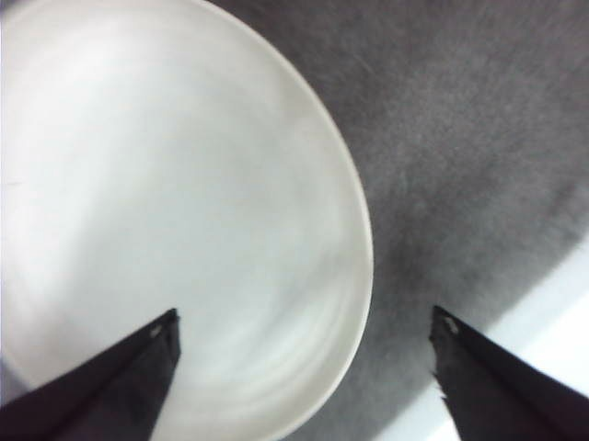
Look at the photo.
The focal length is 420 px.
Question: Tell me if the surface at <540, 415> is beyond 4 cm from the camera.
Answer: yep

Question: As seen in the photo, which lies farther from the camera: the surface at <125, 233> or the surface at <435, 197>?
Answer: The farther one is the surface at <125, 233>.

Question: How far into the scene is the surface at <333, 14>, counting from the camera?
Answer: Depth: 15.3 cm.

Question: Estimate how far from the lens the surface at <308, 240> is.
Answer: Close to 17.2 cm.

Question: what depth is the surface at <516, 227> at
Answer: Close to 15.6 cm.

